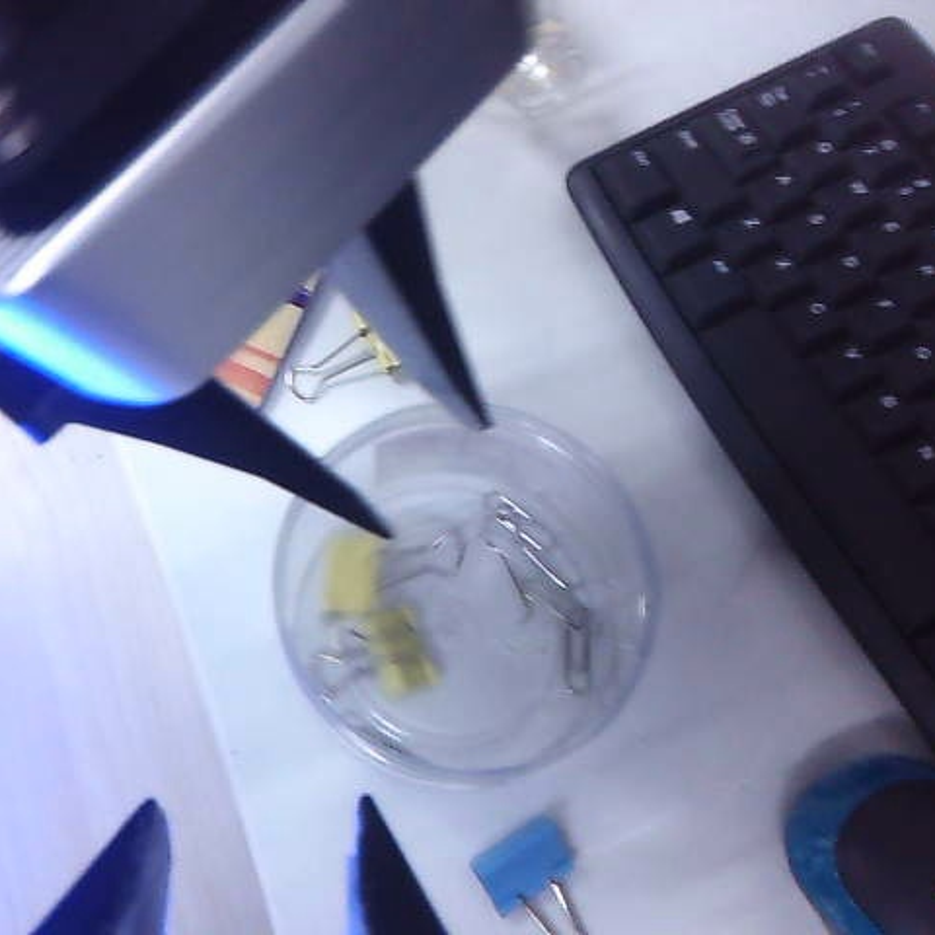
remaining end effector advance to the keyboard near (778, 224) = 24.9 cm
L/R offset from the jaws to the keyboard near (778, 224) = Right 15.3 cm
